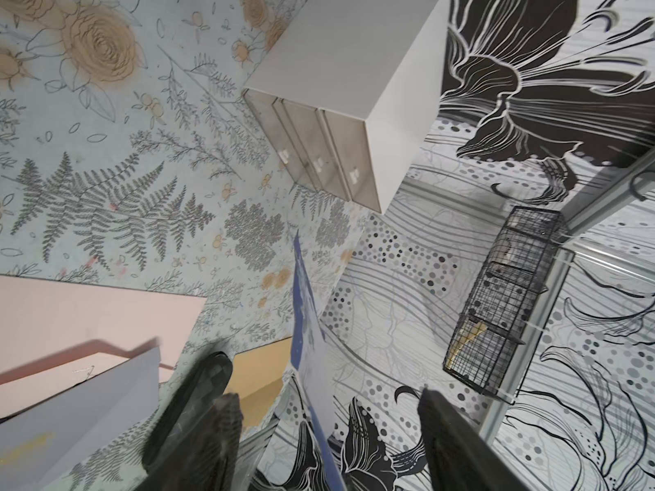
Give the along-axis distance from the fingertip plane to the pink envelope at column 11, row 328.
9.5cm
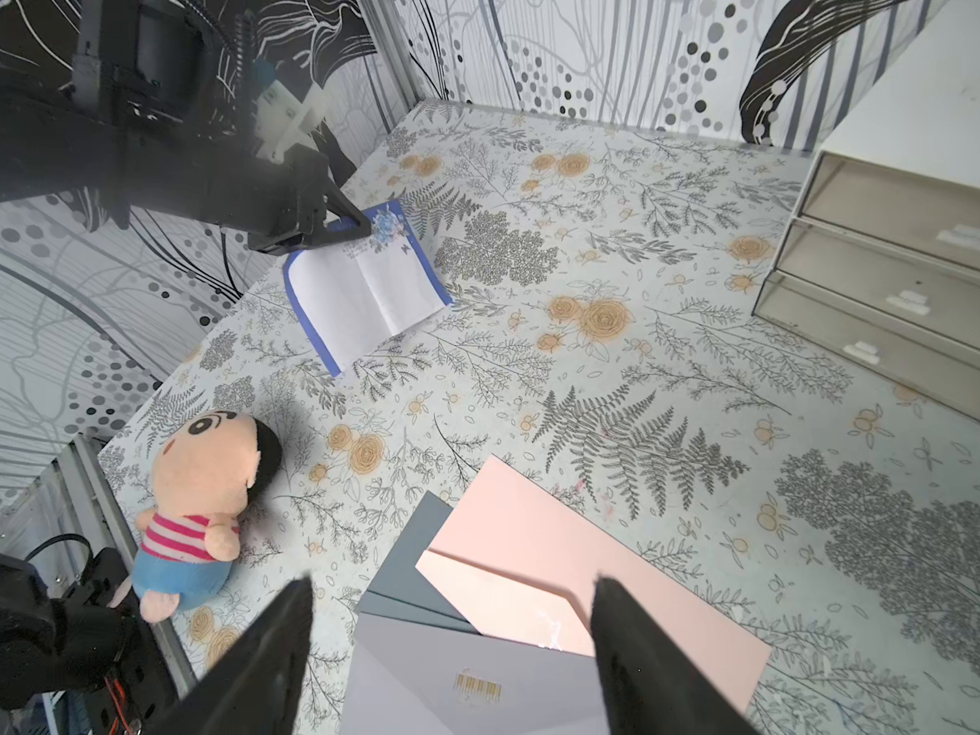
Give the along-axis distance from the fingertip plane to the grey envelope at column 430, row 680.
11.4cm
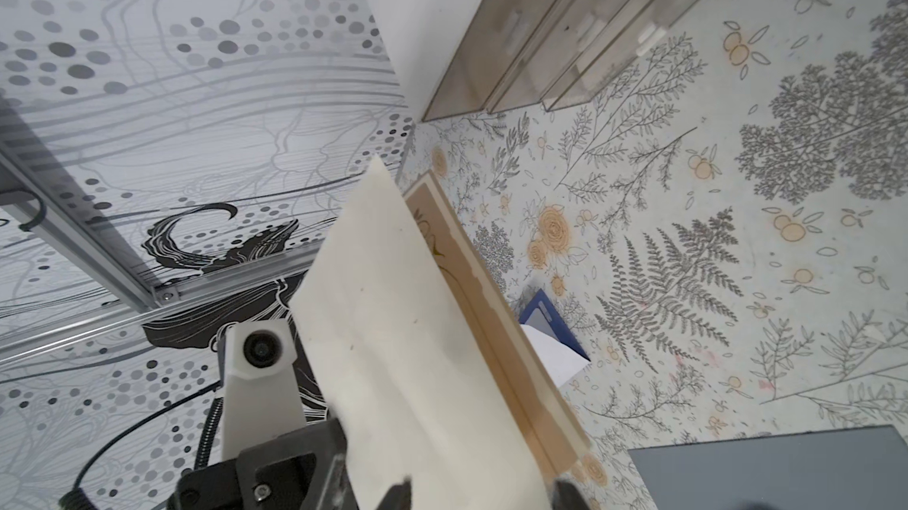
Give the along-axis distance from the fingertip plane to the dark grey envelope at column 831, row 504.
10.4cm
